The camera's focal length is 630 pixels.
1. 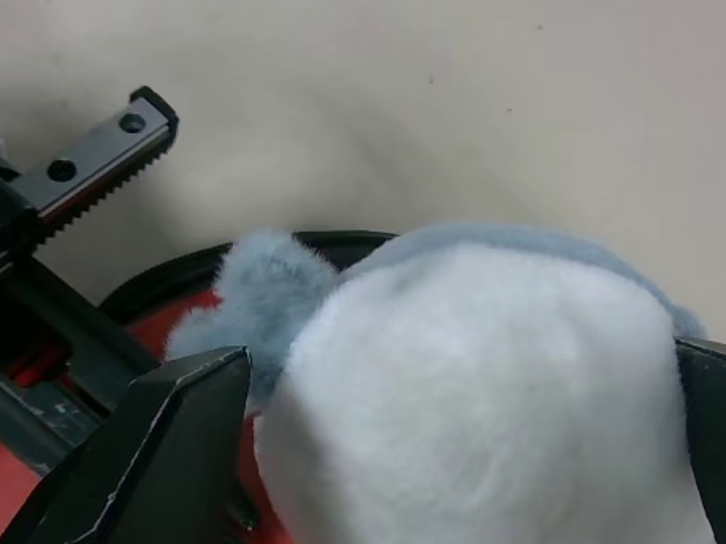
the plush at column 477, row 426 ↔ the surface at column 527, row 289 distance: 2.1 centimeters
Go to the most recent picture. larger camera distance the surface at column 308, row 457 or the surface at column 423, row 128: the surface at column 423, row 128
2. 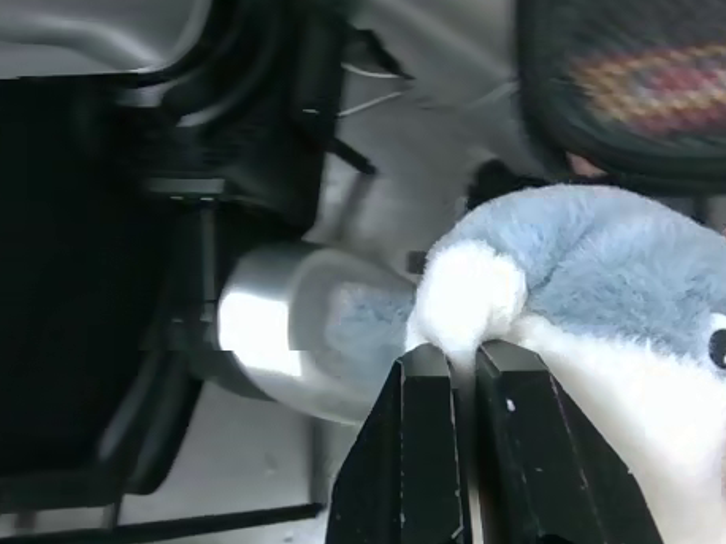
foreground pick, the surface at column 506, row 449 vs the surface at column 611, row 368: the surface at column 506, row 449
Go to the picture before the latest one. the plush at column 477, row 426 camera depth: 8.2 centimeters
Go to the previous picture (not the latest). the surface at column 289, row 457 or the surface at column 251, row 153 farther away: the surface at column 251, row 153
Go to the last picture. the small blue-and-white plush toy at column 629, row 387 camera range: 9.7 centimeters
